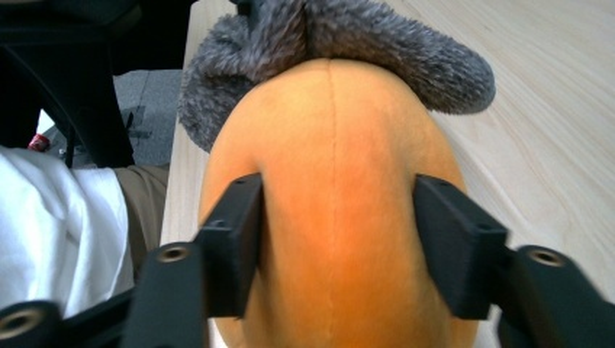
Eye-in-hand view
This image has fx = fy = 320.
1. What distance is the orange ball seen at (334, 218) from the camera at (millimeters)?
About 75 mm from the camera.
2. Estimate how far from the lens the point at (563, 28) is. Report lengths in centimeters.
Roughly 34.4 cm.
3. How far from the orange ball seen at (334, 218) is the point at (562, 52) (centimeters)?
Roughly 36.8 cm.
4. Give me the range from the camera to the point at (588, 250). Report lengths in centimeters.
Around 18.0 cm.
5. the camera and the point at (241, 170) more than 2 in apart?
Yes
